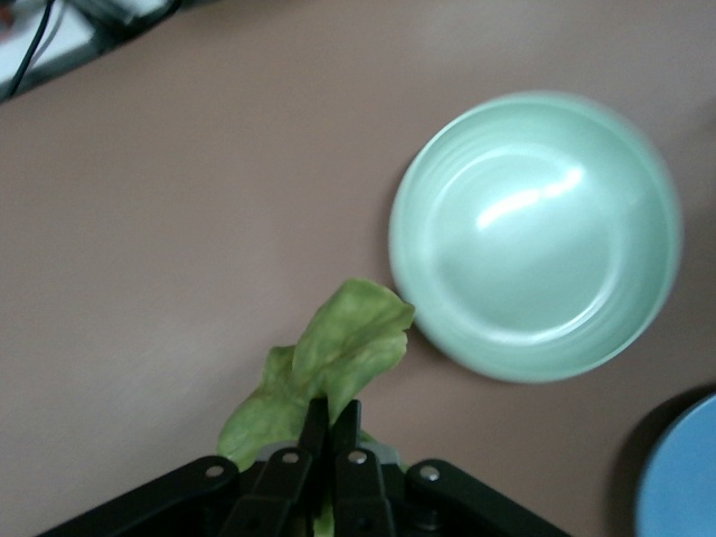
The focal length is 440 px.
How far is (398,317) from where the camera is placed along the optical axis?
0.17 m

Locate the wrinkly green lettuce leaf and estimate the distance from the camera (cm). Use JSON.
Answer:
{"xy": [331, 356], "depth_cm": 16.1}

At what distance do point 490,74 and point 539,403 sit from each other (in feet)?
0.83

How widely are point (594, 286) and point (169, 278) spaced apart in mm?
318

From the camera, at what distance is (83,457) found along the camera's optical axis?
322mm

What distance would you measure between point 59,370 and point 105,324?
0.160ft

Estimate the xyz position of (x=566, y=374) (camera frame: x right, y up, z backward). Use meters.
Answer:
(0.147, -0.072, -0.309)

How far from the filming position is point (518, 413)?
322mm

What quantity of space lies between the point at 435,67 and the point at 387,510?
326 mm

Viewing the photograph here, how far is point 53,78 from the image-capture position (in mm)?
336

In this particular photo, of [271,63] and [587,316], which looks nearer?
[587,316]

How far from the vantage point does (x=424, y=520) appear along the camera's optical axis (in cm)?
10.6

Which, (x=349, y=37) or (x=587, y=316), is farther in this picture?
(x=349, y=37)

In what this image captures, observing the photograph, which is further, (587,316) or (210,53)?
(210,53)

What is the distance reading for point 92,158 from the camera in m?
0.33

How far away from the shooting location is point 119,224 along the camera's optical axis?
331 millimetres

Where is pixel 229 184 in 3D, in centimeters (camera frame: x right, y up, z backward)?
(-10.1, 6.9, -33.2)

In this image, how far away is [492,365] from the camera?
312mm
